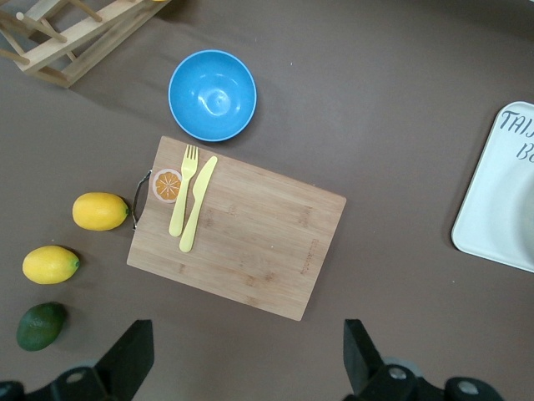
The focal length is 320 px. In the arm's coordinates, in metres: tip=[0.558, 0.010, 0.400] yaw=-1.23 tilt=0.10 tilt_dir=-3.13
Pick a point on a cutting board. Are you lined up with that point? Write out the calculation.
Cutting board: at (268, 225)
Spot straight below the gripper: (270, 199)
Offset right in the picture ~ -0.005 m
Offset up in the picture ~ -0.045 m
Picture right, in the arm's axes = (cos(yaw), sin(yaw)) = (cos(-1.23), sin(-1.23)) = (0.334, -0.942)
Picture up, in the arm's axes = (-sin(yaw), cos(yaw)) = (0.942, 0.334)
Move = offset right * picture right + offset up * picture up = -0.005 * (0.334, -0.942) + (-0.045) * (0.942, 0.334) = (-0.044, -0.010) m
Goal = tip + move = (0.558, 0.010) + (-0.044, -0.010) = (0.514, 0.000) m
Length of the move = sqrt((-0.044)**2 + (-0.010)**2) = 0.045 m
Lined up (within 0.02 m)? 0.045 >= 0.02, so no
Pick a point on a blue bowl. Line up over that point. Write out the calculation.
Blue bowl: at (212, 87)
Spot straight below the gripper: (270, 199)
Offset right in the picture ~ -0.092 m
Offset up in the picture ~ 0.184 m
Picture right, in the arm's axes = (cos(yaw), sin(yaw)) = (cos(-1.23), sin(-1.23)) = (0.334, -0.942)
Picture up, in the arm's axes = (-sin(yaw), cos(yaw)) = (0.942, 0.334)
Move = offset right * picture right + offset up * picture up = -0.092 * (0.334, -0.942) + 0.184 * (0.942, 0.334) = (0.143, 0.148) m
Goal = tip + move = (0.558, 0.010) + (0.143, 0.148) = (0.701, 0.158) m
Length of the move = sqrt(0.143**2 + 0.148**2) = 0.206 m
Already lined up (within 0.02 m)? 0.206 >= 0.02, so no
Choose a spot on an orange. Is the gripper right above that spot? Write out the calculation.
Orange: at (165, 183)
Spot straight below the gripper: (270, 199)
Offset right in the picture ~ -0.177 m
Offset up in the picture ~ 0.030 m
Picture right, in the arm's axes = (cos(yaw), sin(yaw)) = (cos(-1.23), sin(-1.23)) = (0.334, -0.942)
Picture up, in the arm's axes = (-sin(yaw), cos(yaw)) = (0.942, 0.334)
Move = offset right * picture right + offset up * picture up = -0.177 * (0.334, -0.942) + 0.030 * (0.942, 0.334) = (-0.031, 0.177) m
Goal = tip + move = (0.558, 0.010) + (-0.031, 0.177) = (0.527, 0.187) m
Length of the move = sqrt((-0.031)**2 + 0.177**2) = 0.180 m
Lined up (within 0.02 m)? 0.180 >= 0.02, so no
